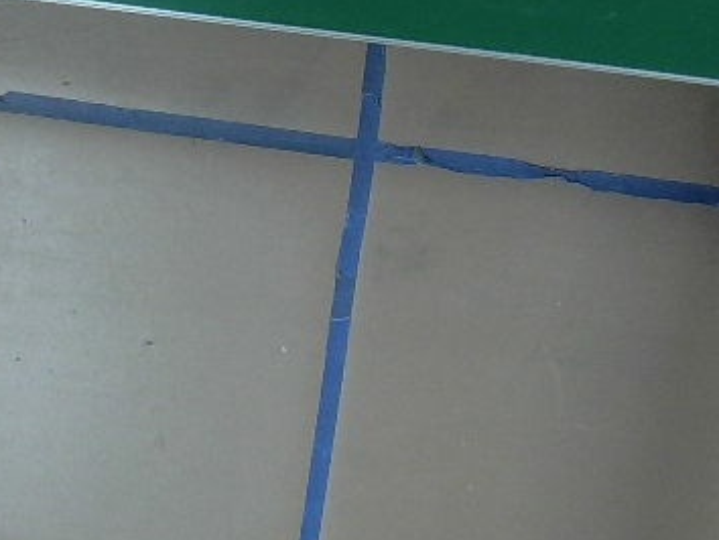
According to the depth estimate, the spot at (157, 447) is 482 millimetres from the camera.
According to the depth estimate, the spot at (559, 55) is 382 millimetres from the camera.
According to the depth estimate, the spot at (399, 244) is 467 millimetres from the camera.
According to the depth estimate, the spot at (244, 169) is 460 millimetres from the camera.
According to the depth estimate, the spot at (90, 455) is 483 millimetres from the camera.
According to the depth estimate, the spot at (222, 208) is 463 millimetres from the camera.
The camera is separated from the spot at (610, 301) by 472 millimetres.
